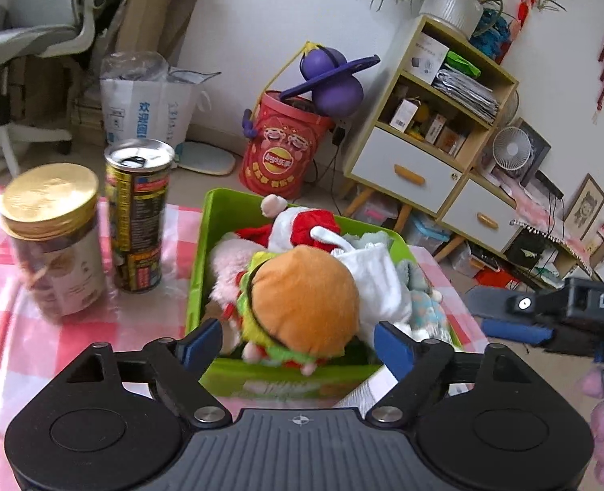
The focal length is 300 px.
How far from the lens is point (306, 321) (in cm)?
15.7

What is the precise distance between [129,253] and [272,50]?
1.078 meters

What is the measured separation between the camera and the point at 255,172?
104.6cm

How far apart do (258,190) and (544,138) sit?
52.65 inches

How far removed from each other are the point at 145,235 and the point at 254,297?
0.115 m

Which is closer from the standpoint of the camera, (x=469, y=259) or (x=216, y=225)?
(x=216, y=225)

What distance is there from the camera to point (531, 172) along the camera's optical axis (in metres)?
1.121

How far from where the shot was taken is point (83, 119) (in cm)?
86.9

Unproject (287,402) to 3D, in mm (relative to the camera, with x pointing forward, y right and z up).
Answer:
(223, -12, -129)

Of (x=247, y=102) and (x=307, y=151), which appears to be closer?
(x=307, y=151)

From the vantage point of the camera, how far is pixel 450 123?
0.993m

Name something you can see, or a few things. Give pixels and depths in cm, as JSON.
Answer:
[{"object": "burger plush", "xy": [305, 298], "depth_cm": 16.0}, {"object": "Santa plush", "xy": [308, 226], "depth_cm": 25.4}, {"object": "gold-lidded jar", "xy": [52, 233], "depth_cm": 14.3}, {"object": "tall drink can", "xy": [137, 214], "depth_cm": 19.8}, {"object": "red drum", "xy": [284, 146], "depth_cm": 96.7}, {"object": "green bin", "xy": [225, 210], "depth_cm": 31.5}]

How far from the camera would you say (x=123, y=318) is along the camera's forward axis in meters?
0.221

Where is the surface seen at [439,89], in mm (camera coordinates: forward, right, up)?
(780, 430, 491)

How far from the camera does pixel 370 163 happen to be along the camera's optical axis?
3.107ft

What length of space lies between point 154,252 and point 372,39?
1.102 metres

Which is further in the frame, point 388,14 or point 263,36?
point 263,36

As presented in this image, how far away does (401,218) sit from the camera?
109.9 cm
